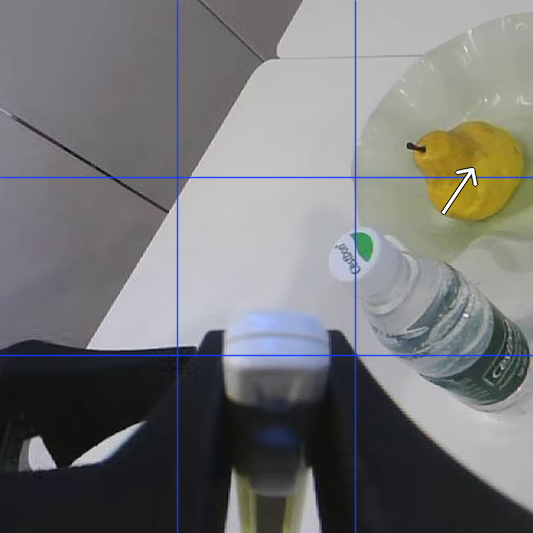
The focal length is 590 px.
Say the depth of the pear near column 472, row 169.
Approx. 0.422 m
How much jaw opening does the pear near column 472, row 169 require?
Approx. 0.071 m
